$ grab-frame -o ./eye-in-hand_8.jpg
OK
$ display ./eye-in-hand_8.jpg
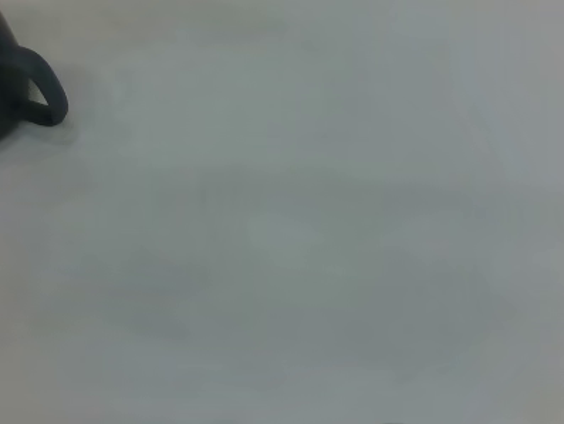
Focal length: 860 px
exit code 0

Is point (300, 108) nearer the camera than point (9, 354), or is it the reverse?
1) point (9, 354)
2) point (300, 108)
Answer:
1
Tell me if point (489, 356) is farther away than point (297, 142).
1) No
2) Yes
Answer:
1
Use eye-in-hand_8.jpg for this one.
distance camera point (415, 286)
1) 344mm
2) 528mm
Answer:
2
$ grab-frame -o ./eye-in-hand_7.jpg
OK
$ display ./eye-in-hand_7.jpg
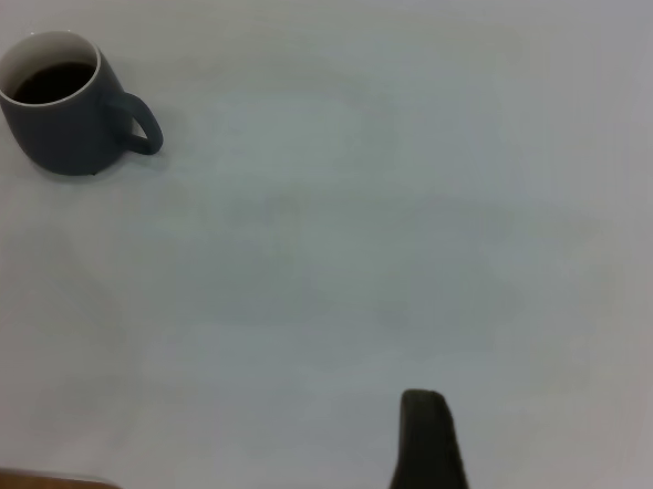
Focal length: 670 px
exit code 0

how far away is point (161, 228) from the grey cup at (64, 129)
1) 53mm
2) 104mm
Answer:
2
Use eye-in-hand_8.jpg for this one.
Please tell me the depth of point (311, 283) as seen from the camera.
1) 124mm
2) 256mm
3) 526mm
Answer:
3
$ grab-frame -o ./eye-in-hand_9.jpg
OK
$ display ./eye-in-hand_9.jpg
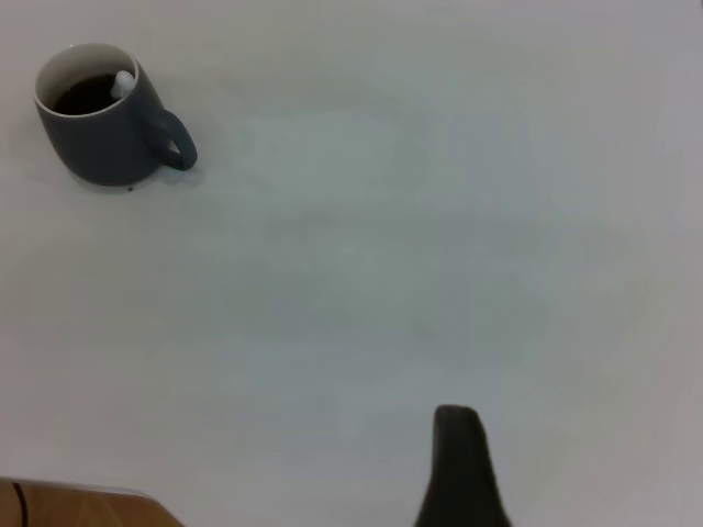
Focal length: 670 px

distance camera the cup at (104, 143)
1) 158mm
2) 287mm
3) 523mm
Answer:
3
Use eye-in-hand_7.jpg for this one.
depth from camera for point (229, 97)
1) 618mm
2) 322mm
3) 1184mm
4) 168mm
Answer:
1
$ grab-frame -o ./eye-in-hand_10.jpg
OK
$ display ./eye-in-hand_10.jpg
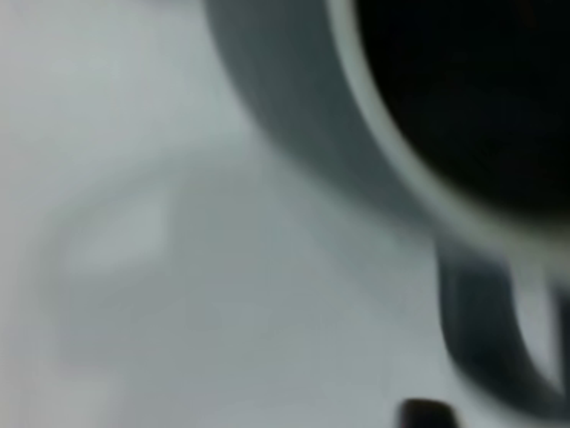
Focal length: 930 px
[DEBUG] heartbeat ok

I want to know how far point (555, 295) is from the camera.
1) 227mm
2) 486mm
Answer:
1
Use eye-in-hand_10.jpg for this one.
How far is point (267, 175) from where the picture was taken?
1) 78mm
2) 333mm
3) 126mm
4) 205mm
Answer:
4
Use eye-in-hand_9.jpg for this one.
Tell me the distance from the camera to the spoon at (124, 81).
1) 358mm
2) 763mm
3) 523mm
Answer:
3
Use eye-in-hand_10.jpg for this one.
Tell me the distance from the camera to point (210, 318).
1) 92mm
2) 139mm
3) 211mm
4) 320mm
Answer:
3
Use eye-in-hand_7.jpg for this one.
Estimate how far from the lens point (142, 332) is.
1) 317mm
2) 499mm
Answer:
2
